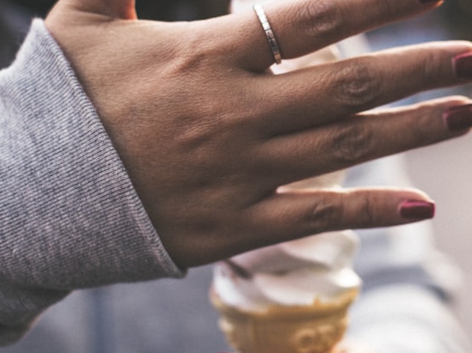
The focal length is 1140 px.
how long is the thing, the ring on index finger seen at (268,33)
It measures roughly 2.3 centimetres.
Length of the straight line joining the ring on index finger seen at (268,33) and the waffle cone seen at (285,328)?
I'd say 15.0 centimetres.
